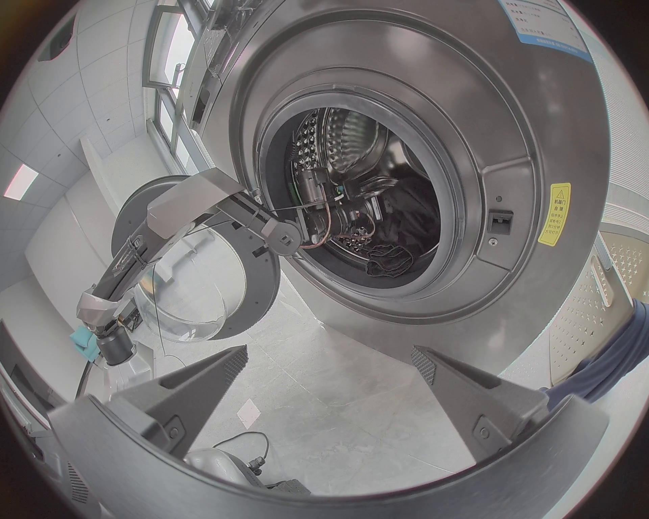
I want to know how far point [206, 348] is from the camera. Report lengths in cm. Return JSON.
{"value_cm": 80.3}
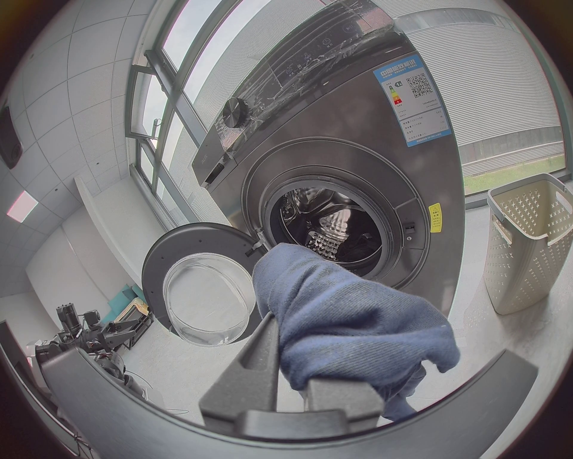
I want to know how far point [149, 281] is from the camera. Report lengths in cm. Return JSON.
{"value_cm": 35.7}
